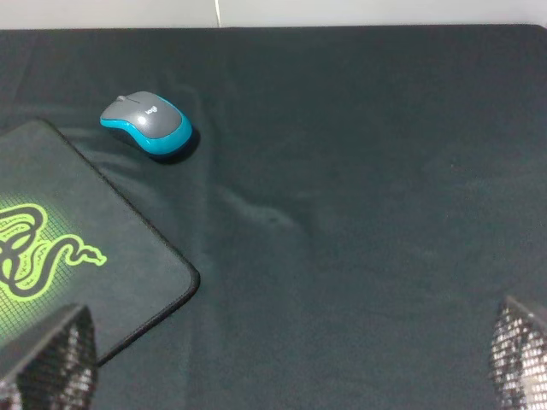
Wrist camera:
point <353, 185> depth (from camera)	460 millimeters
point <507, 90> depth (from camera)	536 millimeters
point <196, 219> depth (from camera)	441 millimeters
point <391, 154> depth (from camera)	484 millimeters
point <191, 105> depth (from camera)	540 millimeters
